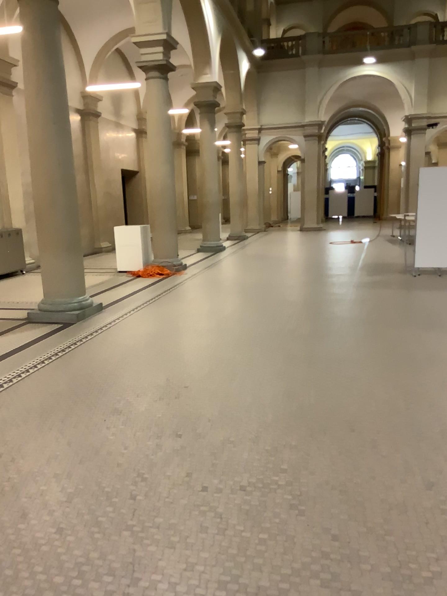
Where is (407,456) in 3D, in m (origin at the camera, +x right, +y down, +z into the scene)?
(1.06, 0.95, 2.83)

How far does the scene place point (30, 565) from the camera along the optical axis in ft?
6.85

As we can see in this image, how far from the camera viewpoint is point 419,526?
88.7 inches

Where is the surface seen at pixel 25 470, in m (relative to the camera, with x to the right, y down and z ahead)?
(-1.13, 1.03, 2.83)

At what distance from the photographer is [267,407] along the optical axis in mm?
3562

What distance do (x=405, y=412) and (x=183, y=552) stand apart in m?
1.93

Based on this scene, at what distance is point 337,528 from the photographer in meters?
2.24

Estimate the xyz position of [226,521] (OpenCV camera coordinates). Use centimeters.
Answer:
(2, 109, 233)

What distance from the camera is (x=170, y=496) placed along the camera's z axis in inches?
100

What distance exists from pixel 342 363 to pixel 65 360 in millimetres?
2615

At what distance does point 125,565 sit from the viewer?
6.78 feet

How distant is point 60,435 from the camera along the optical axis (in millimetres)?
3242

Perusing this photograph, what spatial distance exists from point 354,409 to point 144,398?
157cm

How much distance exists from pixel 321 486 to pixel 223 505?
0.52m

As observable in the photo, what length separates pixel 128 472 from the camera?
277 centimetres

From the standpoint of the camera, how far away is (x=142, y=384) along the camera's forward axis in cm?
412
